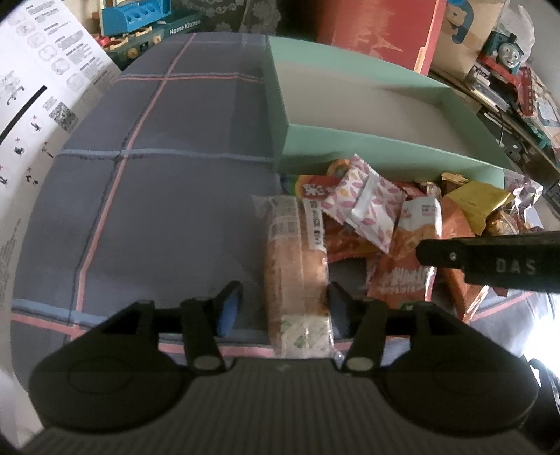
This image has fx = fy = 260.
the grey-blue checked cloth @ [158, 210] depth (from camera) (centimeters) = 19.6
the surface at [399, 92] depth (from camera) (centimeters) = 41.5
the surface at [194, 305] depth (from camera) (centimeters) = 9.1
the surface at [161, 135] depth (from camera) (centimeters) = 24.3
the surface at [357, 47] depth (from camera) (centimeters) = 57.8
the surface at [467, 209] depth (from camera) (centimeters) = 22.4
